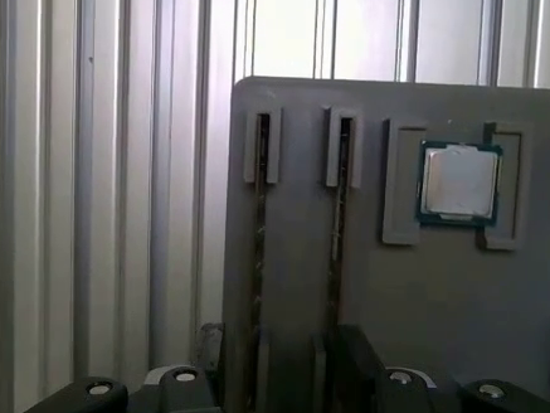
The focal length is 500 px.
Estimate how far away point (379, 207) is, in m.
0.23
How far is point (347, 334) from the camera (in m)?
0.14
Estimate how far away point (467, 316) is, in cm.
23.5
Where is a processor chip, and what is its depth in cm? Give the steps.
Location: (460, 173)
Opposite edges: (456, 223), (461, 144)
Span in pixels = √((461 − 456)² + (223 − 144)²) = 79 px
Actual span ≈ 3.5 cm
Depth = focal length × actual span / span in pixels = 500 × 3.5 / 79 = 22.2 cm
